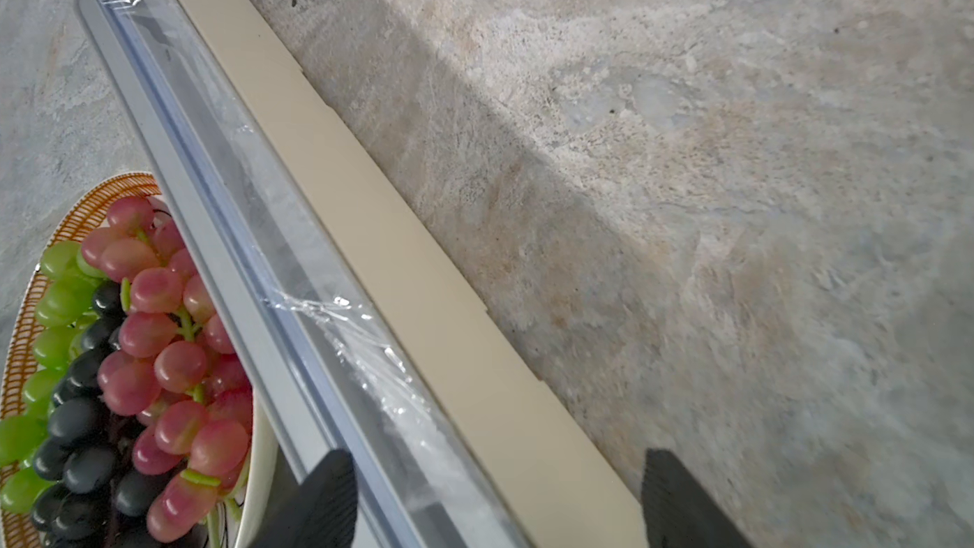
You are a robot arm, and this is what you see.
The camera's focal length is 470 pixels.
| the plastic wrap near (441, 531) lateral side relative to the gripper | Left |
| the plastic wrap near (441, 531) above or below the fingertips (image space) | Below |
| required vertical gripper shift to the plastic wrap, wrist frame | 0.7 inches down |
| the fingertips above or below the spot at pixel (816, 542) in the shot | Above |
